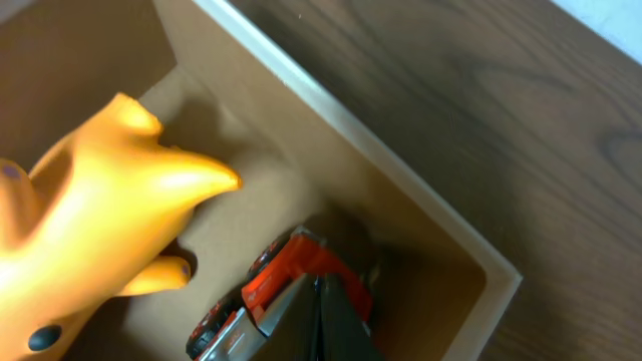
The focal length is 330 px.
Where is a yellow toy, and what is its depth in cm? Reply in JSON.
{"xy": [96, 210], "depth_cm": 11.8}
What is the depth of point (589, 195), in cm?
25.4
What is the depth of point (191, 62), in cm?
17.9
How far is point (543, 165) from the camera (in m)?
0.249
